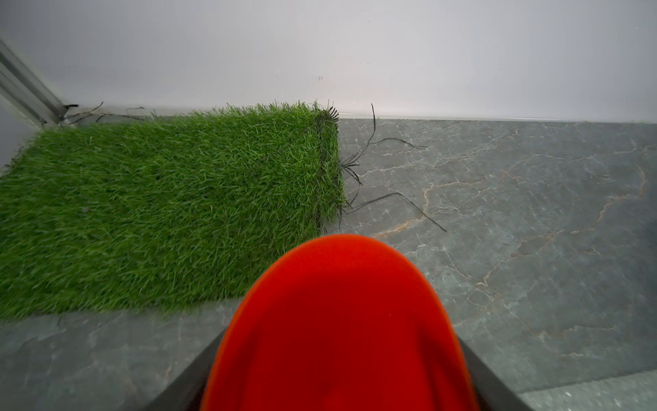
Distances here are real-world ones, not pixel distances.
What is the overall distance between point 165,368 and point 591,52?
687 mm

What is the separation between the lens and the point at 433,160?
0.345 metres

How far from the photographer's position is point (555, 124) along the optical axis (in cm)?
41.6

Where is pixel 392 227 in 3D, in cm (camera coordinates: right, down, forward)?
(7.7, 2.8, 28.3)

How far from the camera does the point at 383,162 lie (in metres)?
0.333

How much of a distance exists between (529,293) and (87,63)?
1.967 feet

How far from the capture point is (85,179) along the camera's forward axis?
0.227 metres

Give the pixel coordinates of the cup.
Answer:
(337,320)

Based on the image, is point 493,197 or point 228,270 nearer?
point 228,270

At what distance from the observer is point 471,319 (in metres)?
0.239

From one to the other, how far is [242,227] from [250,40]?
232mm

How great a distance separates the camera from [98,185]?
226 mm

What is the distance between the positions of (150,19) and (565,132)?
0.651 meters

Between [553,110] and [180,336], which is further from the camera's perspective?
[553,110]

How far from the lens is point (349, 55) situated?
33.0 centimetres

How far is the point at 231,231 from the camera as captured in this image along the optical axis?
0.756 feet

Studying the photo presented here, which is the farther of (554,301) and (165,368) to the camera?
(554,301)

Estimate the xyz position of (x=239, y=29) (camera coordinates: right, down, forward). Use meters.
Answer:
(-0.113, -0.203, 0.289)
